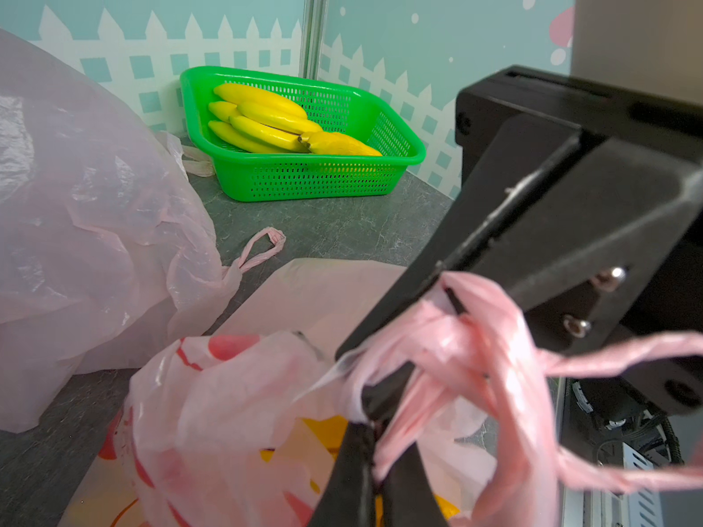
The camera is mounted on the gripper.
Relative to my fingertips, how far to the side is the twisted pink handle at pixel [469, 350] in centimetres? right by 1.8 cm
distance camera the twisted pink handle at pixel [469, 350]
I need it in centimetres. approximately 6.0 cm
